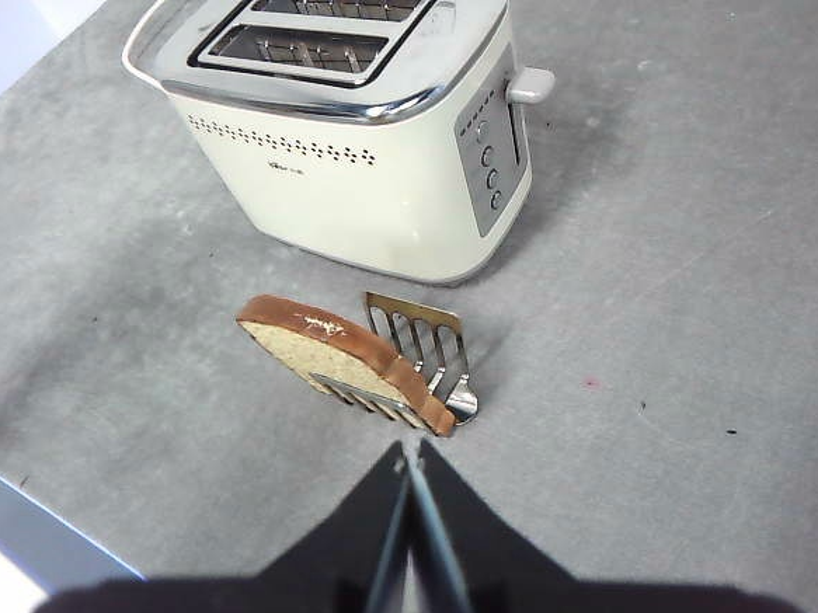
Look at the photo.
| left or right from the jaws to the bread | left |
| fingertip approach distance the bread | 207 millimeters |
| the toaster up/down offset (gripper frame) | up by 54 millimeters |
| TCP lateral offset to the toaster | left by 31 millimeters |
